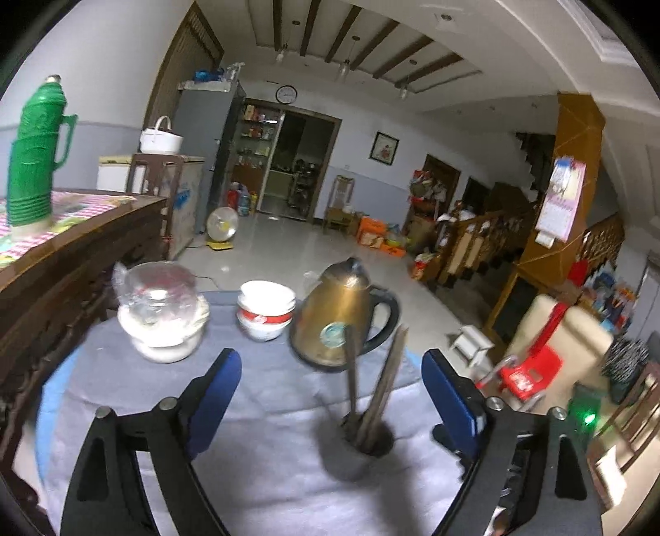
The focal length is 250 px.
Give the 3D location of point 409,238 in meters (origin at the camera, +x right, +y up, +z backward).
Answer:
(1.577, 0.861, -4.734)

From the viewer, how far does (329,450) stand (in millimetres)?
343

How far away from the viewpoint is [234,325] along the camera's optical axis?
56.5 cm

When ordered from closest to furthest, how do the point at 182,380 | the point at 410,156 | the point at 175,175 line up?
1. the point at 182,380
2. the point at 175,175
3. the point at 410,156

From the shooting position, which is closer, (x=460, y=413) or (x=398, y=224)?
(x=460, y=413)

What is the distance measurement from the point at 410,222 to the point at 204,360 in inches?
196.79

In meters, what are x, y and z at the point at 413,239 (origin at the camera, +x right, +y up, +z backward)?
(1.637, 0.839, -4.685)

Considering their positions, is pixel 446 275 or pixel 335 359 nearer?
pixel 335 359

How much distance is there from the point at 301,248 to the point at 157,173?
84.76 inches

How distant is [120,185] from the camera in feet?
3.492

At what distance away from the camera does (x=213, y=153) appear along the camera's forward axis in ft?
7.179

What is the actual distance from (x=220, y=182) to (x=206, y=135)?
0.790 m

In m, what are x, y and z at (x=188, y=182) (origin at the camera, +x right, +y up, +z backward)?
(-1.178, 0.844, -1.775)

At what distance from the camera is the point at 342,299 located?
47.4 cm

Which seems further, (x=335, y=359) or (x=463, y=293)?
(x=463, y=293)

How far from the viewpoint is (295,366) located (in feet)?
1.659

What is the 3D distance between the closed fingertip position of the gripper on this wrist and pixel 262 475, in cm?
29.2

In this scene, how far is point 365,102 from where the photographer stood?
365.7 centimetres

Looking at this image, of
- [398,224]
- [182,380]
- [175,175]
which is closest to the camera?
[182,380]

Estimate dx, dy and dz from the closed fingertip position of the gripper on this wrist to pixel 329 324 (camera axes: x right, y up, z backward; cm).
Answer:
(0.2, -4.4, -34.7)

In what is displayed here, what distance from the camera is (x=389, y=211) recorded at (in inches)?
184.95

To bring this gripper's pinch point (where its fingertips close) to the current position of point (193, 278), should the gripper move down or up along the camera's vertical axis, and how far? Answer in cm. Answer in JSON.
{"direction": "up", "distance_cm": 4.3}

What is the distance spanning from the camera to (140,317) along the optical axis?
0.323 meters

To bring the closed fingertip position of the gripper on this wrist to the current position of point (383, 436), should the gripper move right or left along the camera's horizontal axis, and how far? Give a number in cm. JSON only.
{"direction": "right", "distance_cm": 7.6}

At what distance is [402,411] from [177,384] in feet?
1.430

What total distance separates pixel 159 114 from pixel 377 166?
3713 millimetres

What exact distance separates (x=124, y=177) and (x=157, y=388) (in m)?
1.434
